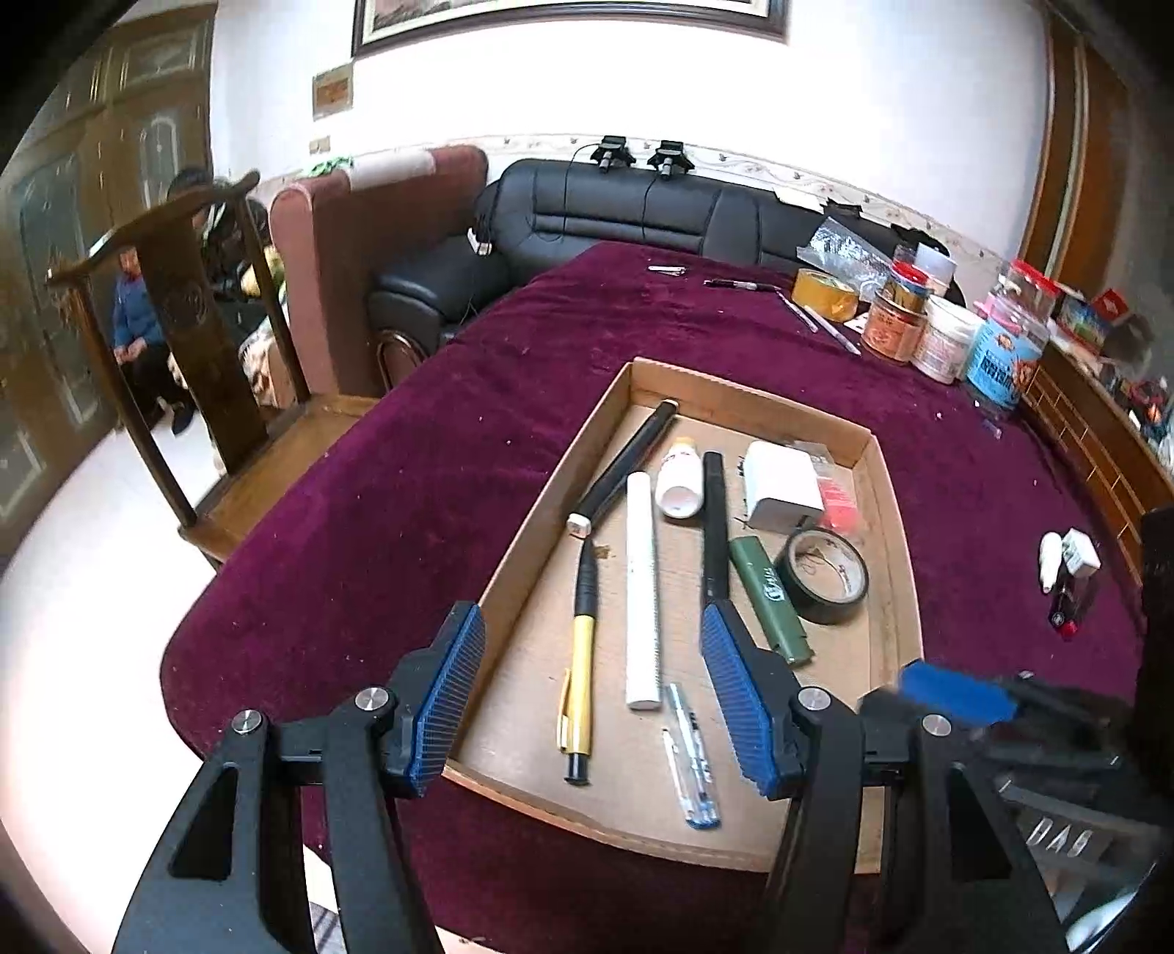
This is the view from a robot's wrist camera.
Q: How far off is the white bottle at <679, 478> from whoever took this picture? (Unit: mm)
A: 249 mm, roughly.
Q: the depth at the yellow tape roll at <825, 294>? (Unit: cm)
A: About 54.9 cm.
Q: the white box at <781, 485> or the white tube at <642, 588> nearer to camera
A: Going with the white tube.
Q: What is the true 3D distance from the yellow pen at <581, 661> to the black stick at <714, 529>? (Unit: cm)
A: Around 10.5 cm.
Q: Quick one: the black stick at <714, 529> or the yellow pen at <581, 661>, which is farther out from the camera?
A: Probably the black stick.
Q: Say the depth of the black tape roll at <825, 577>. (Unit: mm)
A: Estimated at 240 mm.
